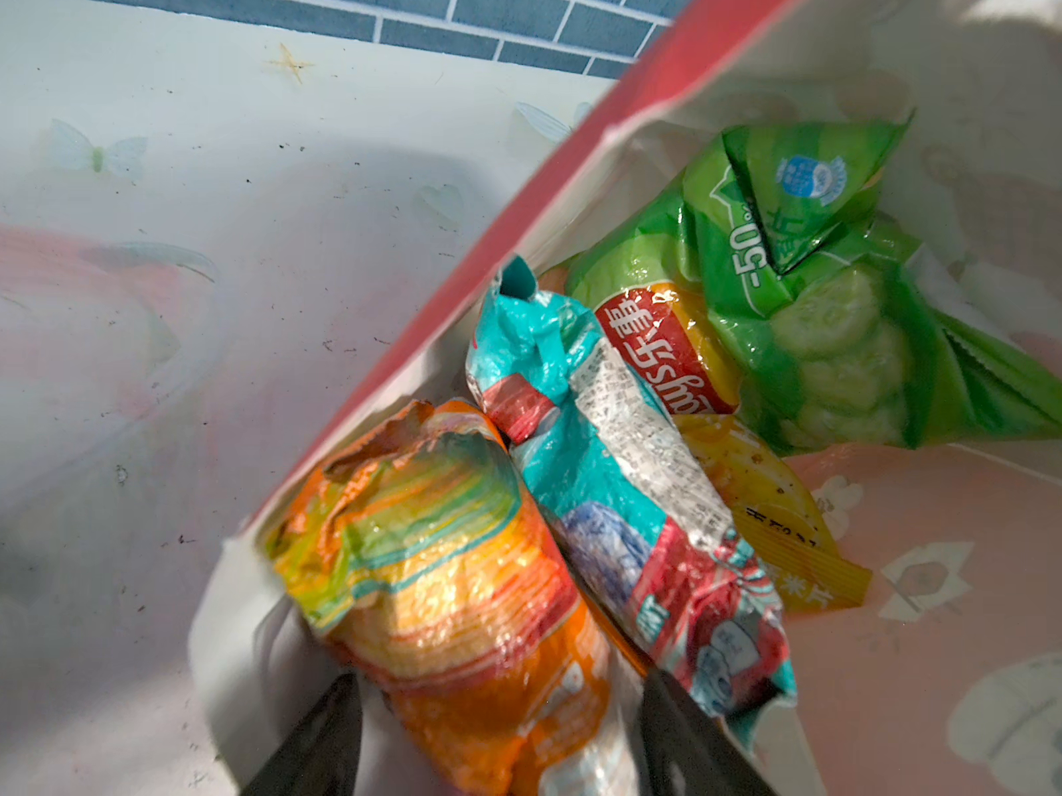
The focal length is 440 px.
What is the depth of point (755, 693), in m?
0.095
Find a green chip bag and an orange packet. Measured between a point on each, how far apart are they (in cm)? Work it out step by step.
Green chip bag: at (830, 310), depth ≈ 14.4 cm
Orange packet: at (452, 572), depth ≈ 7.7 cm
Gap across the image ≈ 13.0 cm
Depth gap = 14.4 - 7.7 = 6.7 cm
Straight-line distance = sqrt(gap across the image^2 + depth gap^2) = sqrt(13.0^2 + 6.7^2) = 14.6 cm
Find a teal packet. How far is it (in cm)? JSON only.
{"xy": [624, 496], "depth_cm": 10.0}
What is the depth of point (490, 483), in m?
0.087
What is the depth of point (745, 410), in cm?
16.7
